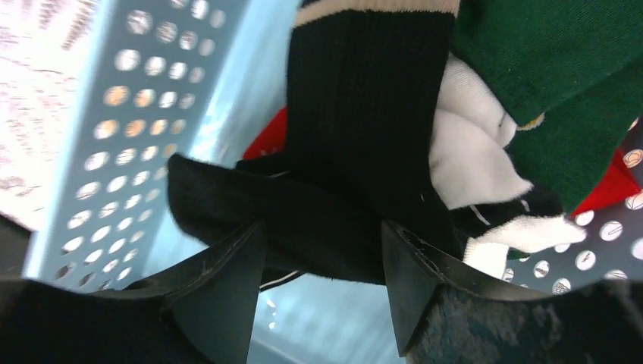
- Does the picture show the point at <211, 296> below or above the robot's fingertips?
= below
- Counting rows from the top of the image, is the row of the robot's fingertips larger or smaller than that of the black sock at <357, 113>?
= larger
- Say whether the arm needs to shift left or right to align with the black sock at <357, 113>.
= right
